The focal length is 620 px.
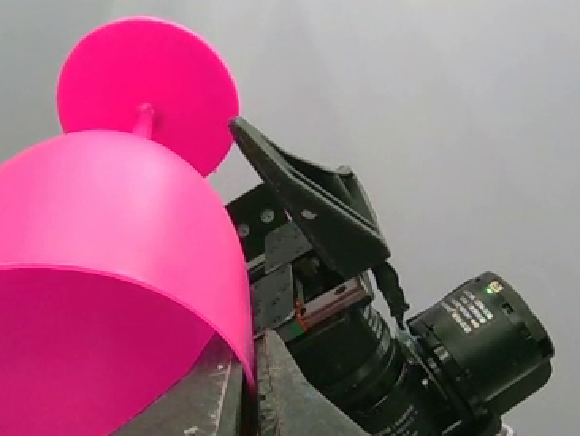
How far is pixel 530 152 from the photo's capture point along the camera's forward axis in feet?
2.27

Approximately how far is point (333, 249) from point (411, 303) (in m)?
0.54

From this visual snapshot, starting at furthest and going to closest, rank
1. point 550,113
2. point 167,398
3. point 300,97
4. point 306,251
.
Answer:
point 300,97, point 550,113, point 306,251, point 167,398

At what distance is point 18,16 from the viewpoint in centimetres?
79.0

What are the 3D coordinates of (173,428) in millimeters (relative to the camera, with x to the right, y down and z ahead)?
(-16, 30, 84)

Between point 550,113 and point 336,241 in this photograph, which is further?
point 550,113

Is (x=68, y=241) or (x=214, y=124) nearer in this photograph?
(x=68, y=241)

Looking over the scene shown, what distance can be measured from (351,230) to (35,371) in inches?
5.78

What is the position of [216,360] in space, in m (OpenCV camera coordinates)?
(-0.014, 0.027, 0.116)

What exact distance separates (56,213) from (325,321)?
0.17 m

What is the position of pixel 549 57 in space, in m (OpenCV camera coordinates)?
(0.270, -0.166, 0.674)

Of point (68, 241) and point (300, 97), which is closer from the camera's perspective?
point (68, 241)

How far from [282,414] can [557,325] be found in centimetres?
69.3

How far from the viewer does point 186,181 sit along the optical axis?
0.498 ft

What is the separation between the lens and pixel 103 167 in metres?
0.14

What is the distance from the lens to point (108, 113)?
251 mm

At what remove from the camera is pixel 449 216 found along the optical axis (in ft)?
2.40

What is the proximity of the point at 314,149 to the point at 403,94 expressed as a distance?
0.13 meters

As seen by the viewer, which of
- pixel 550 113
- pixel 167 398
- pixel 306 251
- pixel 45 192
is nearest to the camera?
pixel 167 398

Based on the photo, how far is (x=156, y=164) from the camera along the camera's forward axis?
0.15 metres

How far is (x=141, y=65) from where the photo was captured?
0.797 ft

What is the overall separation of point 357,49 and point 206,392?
694 millimetres

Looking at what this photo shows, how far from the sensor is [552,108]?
2.227 ft
